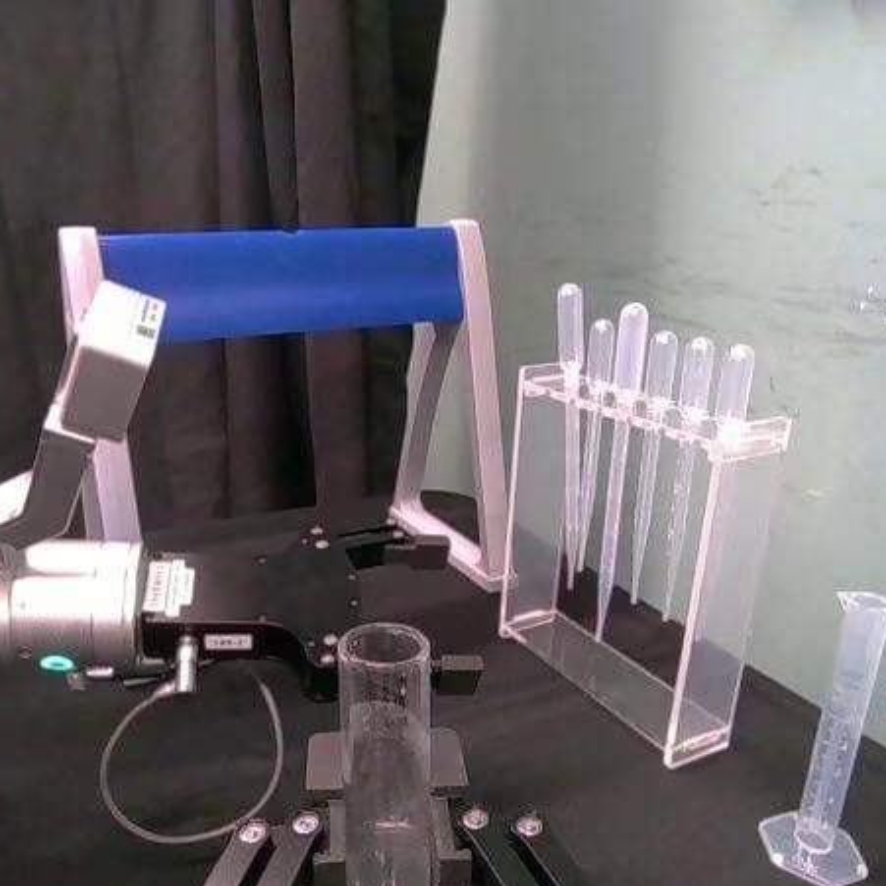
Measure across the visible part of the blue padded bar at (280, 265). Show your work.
Physical size ≈ 6.9 cm
Opposite edges: (279, 229), (282, 332)
Apparent size = √((282 - 279)² + (332 - 229)²) = 103 px
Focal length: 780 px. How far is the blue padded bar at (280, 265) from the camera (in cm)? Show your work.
Distance from the camera = focal length × physical size / apparent size = 780 × 6.9 / 103 = 52.3 cm
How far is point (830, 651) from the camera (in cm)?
75.5
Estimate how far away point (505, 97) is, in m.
1.125
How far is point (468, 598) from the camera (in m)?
0.607
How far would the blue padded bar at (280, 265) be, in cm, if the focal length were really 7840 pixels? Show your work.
Distance from the camera = focal length × physical size / apparent size = 7840 × 6.9 / 103 = 525.2 cm
